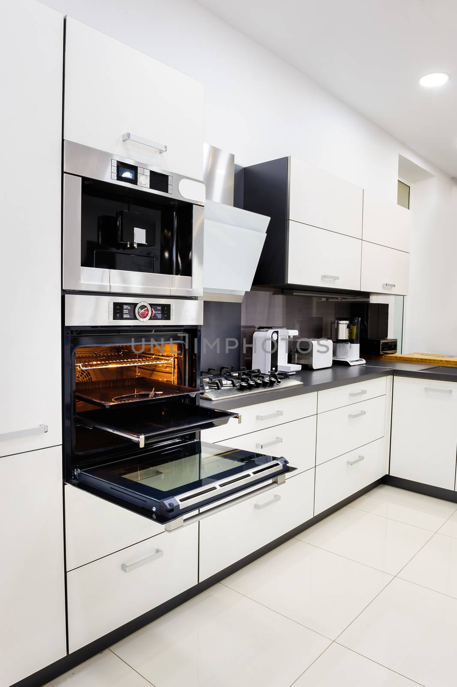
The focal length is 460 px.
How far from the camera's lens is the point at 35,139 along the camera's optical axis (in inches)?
49.4

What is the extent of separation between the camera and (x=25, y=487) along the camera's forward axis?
1.31m

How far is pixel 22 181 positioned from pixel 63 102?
275 millimetres

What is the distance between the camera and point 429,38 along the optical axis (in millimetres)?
2643

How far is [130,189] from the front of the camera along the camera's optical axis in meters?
1.47

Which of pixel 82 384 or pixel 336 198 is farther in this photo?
pixel 336 198

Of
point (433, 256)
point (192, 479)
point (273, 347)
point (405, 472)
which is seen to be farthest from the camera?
point (433, 256)

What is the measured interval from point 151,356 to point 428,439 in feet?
7.12

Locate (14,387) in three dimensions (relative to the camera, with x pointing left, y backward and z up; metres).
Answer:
(0.59, -1.26, -0.12)

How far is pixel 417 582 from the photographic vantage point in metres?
2.11

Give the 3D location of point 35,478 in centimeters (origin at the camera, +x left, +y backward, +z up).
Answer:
(56, -133, -39)

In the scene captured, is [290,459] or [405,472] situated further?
[405,472]

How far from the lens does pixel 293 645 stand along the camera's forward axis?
1.68 meters

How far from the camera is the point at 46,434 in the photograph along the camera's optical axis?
1344mm

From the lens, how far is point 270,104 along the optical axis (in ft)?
9.50

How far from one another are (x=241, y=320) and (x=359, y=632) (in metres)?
1.68

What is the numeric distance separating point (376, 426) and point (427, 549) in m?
0.86

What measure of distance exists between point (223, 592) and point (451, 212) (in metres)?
4.88

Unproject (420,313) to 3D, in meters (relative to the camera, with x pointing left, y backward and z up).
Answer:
(-2.06, -4.89, 0.32)

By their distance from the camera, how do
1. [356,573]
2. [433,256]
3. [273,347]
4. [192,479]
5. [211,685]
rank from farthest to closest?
[433,256]
[273,347]
[356,573]
[211,685]
[192,479]

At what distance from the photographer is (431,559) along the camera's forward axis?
230cm

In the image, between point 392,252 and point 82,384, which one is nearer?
point 82,384

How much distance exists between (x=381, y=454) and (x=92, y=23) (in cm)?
297
